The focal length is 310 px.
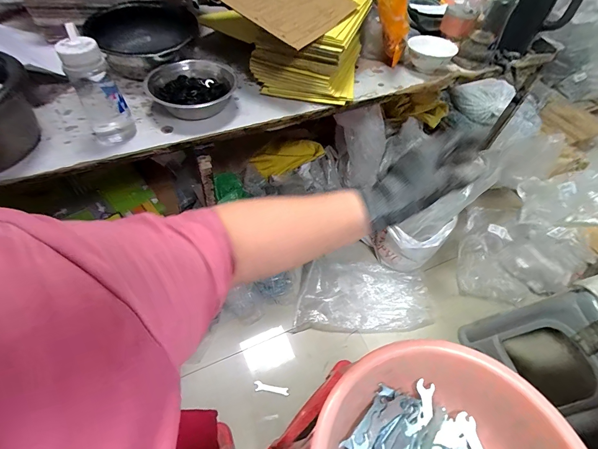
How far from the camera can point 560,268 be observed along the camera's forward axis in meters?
1.27

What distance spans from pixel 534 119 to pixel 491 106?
41.2 centimetres

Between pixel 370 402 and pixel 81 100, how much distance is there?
793mm

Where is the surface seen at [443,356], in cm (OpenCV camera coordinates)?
(23.0, 21.1, 50.0)

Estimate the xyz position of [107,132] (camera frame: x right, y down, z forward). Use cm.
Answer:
(-37.6, -18.1, 61.7)

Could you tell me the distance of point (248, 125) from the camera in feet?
2.21

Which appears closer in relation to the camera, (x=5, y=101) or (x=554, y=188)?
(x=5, y=101)

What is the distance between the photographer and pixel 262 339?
1.12 m

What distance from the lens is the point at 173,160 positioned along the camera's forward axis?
3.717 ft

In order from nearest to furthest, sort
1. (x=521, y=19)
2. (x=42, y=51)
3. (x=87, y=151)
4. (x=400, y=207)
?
(x=400, y=207)
(x=87, y=151)
(x=42, y=51)
(x=521, y=19)

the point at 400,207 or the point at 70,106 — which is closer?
the point at 400,207

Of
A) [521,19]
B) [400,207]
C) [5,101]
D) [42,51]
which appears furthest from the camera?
[521,19]

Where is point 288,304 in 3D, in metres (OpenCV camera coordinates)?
(-0.038, 0.300, 1.172)

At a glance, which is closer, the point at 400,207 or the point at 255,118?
the point at 400,207

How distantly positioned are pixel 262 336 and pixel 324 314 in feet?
0.78

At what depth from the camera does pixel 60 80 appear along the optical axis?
68.6 cm

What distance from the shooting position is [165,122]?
2.155 ft

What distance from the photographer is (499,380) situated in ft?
1.57

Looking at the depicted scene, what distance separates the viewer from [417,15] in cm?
106.1

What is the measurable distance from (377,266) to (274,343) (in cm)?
53.4

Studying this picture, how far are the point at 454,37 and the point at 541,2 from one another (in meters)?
0.24

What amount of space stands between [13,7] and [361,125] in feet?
3.60

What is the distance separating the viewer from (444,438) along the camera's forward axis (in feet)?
1.67
